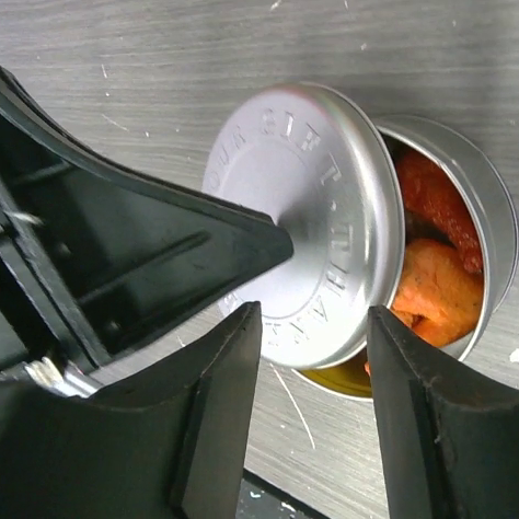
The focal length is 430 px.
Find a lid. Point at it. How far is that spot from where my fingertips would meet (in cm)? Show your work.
Where the fingertips would meet: pixel (313, 312), depth ≈ 14.9 cm
Lid: pixel (299, 157), depth ≈ 17.7 cm
Forward = object depth - fingertip depth = 17.7 - 14.9 = 2.8 cm
Right of the fingertips ≈ -0.6 cm
Down from the fingertips ≈ -6.1 cm
Distance = √(forward² + right² + down²) = √(2.8² + (-0.6)² + (-6.1)²) = 6.7 cm
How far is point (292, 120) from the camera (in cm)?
17.6
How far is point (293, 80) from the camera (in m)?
0.256
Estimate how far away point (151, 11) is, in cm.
30.3
